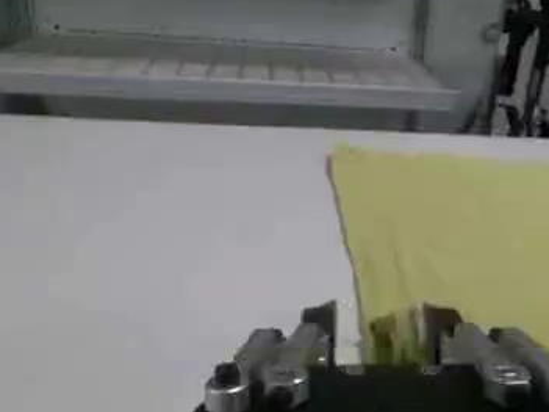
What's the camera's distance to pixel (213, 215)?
About 0.354 m from the camera.

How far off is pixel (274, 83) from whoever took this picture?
Somewhere near 0.936 m.

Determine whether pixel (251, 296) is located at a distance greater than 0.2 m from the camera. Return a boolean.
true

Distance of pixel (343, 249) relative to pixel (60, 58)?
Around 0.891 m, point to point.

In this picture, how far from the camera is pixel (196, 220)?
0.347 m, roughly.

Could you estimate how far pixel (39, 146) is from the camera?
0.457 m.

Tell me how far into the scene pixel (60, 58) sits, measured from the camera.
I'd say 1.029 m.

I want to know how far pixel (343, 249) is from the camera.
The depth is 0.317 m.

